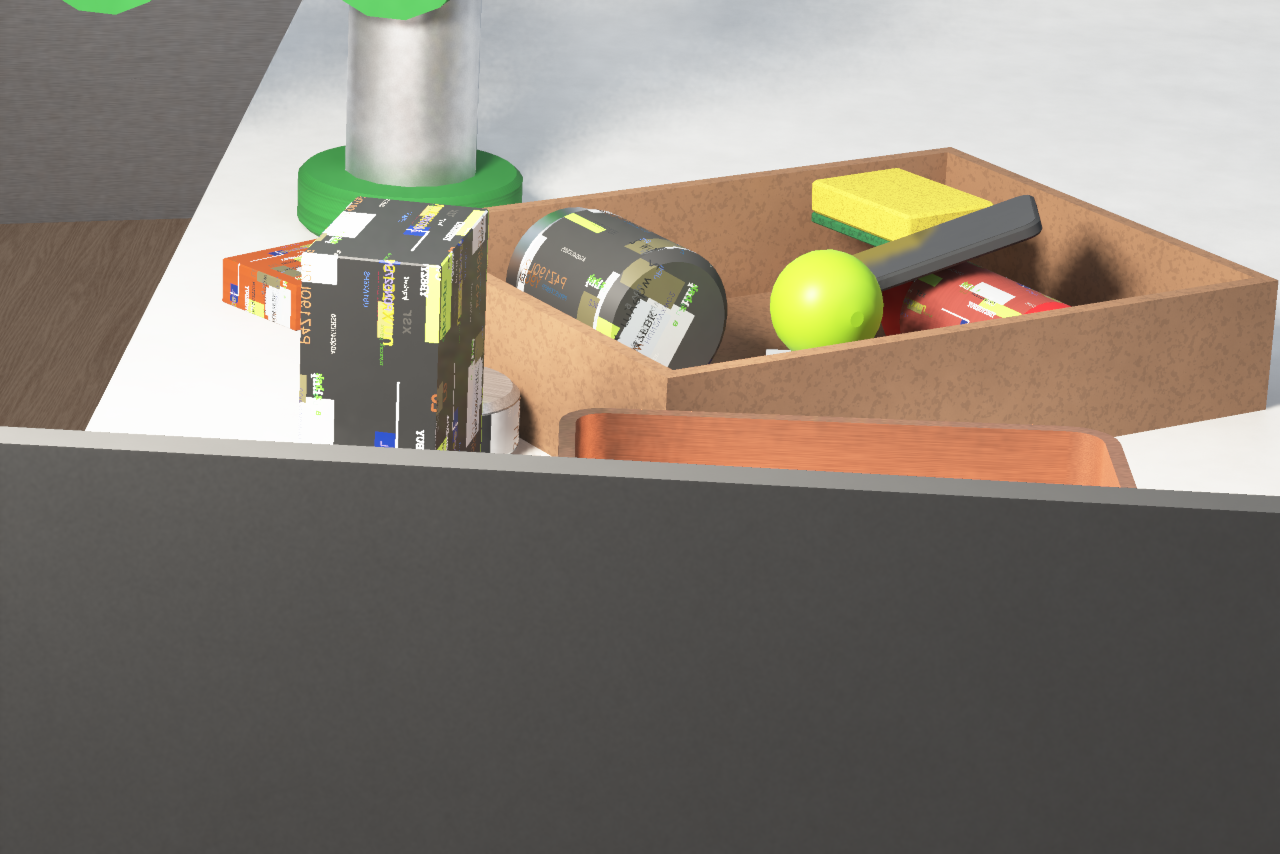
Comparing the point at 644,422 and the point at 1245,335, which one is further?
the point at 1245,335

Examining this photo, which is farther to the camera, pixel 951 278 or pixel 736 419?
pixel 951 278

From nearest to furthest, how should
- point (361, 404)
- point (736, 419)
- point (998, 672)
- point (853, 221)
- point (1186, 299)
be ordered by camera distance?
point (998, 672), point (361, 404), point (736, 419), point (1186, 299), point (853, 221)

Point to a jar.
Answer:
[624,284]

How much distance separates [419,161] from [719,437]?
53.8 cm

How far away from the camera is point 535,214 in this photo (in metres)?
2.322

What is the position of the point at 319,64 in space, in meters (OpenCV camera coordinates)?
(-0.227, -0.257, 2.911)

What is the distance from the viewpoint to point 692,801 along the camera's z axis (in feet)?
5.464

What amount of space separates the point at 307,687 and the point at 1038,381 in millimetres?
637

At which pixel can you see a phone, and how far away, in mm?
(953,242), 2265 mm

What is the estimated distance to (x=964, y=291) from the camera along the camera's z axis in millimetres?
2254

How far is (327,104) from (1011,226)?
0.704m

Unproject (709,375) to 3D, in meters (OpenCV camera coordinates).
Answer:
(0.035, -0.026, 2.054)

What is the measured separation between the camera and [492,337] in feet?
7.157

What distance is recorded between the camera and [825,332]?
217.8cm

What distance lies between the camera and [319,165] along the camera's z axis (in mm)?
2530

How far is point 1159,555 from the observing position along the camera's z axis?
1624 mm

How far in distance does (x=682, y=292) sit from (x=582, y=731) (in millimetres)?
592

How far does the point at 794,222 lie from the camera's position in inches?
95.48
